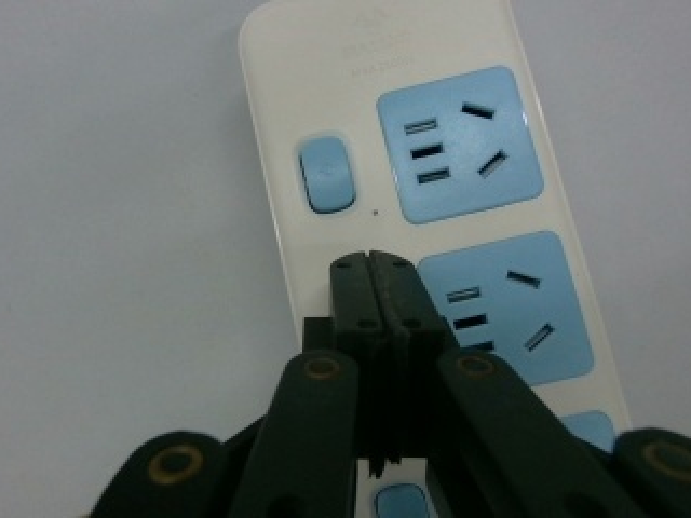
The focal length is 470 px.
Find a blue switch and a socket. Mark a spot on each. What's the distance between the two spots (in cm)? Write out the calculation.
Blue switch: at (324, 171), depth: about 11.4 cm
Socket: at (461, 147), depth: about 11.3 cm
Offset across the image: about 3.3 cm
Depth offset = 11.4 - 11.3 = 0.1 cm
Straight-line distance = sqrt(offset across the image^2 + depth offset^2) = sqrt(3.3^2 + 0.1^2) = 3.3 cm
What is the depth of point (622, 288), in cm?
13.5
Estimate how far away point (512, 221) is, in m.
0.110
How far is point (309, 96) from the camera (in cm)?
11.8
